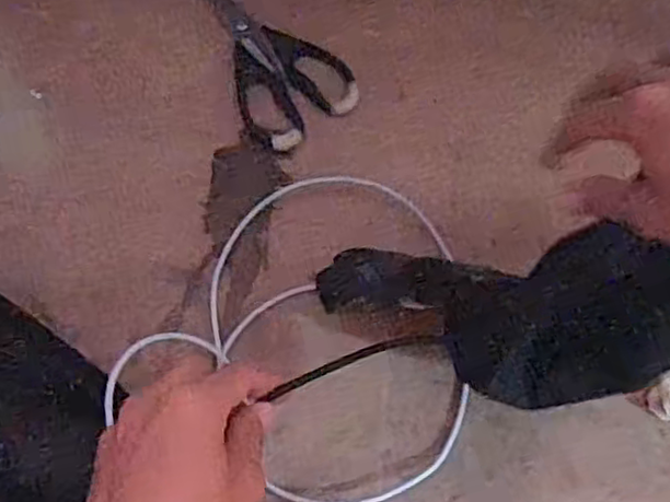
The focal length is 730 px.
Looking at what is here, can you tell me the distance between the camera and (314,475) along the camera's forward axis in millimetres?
533

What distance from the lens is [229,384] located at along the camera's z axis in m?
0.38

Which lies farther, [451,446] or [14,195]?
[14,195]

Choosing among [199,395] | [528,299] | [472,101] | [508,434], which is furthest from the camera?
[472,101]

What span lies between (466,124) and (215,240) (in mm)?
232

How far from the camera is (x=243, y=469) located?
1.172 feet

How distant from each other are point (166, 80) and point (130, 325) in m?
0.22

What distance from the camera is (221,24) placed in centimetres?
63.5

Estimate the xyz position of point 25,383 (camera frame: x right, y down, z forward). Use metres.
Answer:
(-0.219, 0.093, 0.521)

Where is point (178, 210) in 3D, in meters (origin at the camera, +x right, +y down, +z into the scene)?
(-0.131, -0.034, 0.605)

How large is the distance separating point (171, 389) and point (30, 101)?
379mm

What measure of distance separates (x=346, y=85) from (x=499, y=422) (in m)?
0.30

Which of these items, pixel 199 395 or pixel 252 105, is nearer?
pixel 199 395

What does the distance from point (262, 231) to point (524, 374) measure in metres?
0.23

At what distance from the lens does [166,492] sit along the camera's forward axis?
1.078 feet

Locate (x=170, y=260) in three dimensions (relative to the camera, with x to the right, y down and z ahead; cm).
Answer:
(-13.3, 0.7, 58.8)

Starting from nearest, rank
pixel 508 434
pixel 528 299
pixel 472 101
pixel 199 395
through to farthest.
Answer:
pixel 199 395 < pixel 528 299 < pixel 508 434 < pixel 472 101

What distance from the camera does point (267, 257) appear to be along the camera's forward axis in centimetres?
58.6

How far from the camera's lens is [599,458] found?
0.56m

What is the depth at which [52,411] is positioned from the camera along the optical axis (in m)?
0.53

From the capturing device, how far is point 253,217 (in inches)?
22.95

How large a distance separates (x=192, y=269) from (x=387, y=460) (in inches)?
8.20
